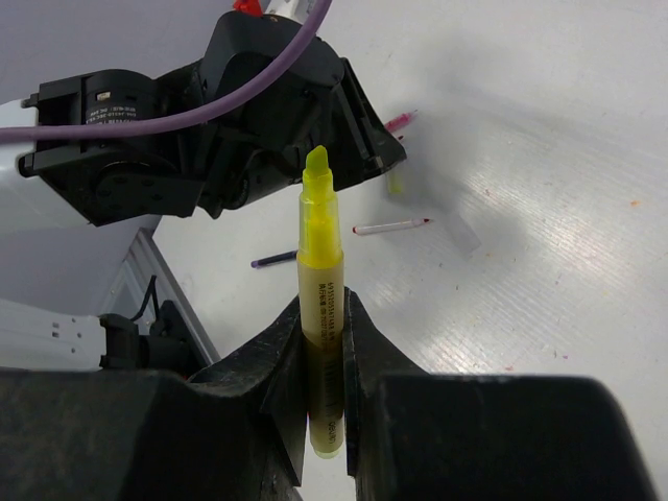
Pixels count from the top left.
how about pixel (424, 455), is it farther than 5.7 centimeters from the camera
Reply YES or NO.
NO
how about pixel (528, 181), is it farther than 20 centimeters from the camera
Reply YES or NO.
YES
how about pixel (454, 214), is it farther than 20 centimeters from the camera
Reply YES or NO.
YES
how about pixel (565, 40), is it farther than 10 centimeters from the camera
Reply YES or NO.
YES
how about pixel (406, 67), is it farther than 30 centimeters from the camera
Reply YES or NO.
YES
